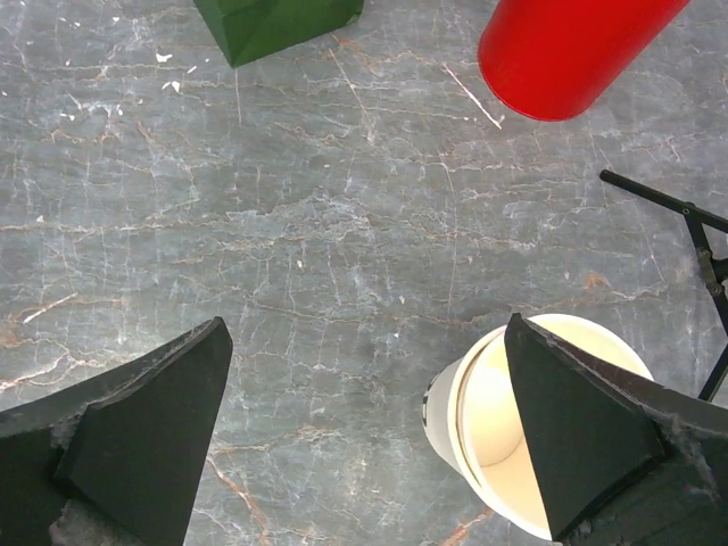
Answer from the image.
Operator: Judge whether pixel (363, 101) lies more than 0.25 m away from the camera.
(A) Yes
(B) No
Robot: A
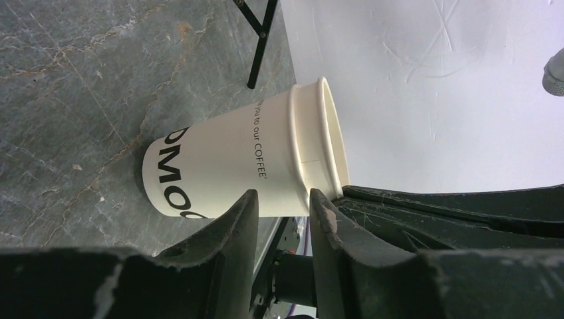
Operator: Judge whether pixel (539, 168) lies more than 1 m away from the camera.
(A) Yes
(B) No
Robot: B
